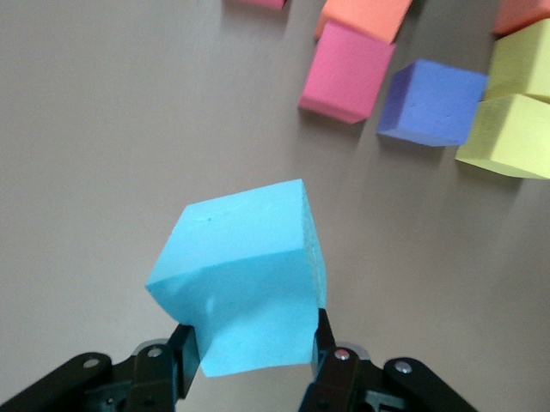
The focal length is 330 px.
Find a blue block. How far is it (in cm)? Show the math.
Position in the image: (430, 107)
Edges: (389, 93), (474, 114)
Apparent size = sqrt((474 - 389)^2 + (114 - 93)^2) = 88 px
Real size: about 7.7 cm
Distance from the camera = focal length * real size / apparent size = 330 * 7.7 / 88 = 28.9 cm
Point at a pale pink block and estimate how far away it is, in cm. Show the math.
Position in the image: (350, 63)
Edges: (312, 62), (380, 87)
Apparent size = sqrt((380 - 312)^2 + (87 - 62)^2) = 72 px
Real size: about 6.0 cm
Distance from the camera = focal length * real size / apparent size = 330 * 6.0 / 72 = 27.5 cm
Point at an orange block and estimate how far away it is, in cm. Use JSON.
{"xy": [375, 17], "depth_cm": 26.5}
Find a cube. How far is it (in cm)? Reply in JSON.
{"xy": [509, 142], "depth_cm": 28.5}
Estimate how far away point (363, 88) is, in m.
0.275
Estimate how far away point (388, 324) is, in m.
0.378
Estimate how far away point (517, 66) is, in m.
0.289
